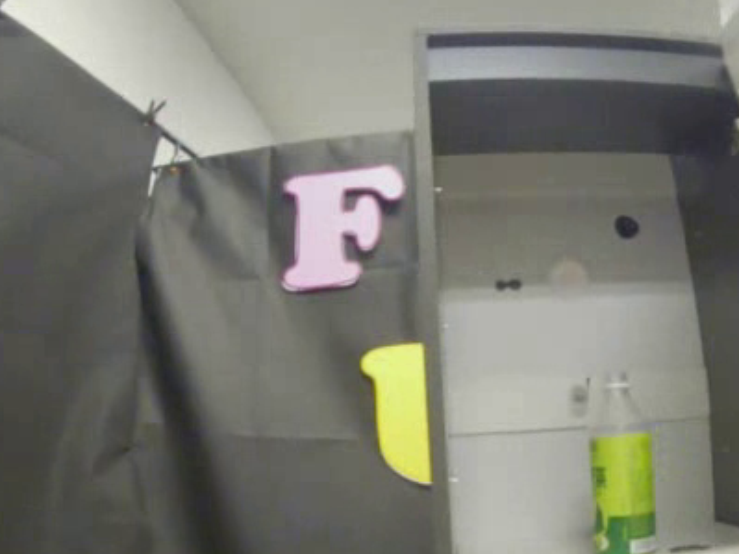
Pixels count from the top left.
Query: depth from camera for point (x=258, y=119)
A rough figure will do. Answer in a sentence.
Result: It's about 314 centimeters away.
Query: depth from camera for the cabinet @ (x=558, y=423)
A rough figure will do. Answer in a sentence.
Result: It's about 73 centimeters away.
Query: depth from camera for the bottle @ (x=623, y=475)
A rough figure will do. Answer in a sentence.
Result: It's about 50 centimeters away.
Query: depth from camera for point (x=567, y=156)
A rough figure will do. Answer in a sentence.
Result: It's about 86 centimeters away.
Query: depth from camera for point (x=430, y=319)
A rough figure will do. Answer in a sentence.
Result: It's about 50 centimeters away.
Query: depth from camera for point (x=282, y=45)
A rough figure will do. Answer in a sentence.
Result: It's about 266 centimeters away.
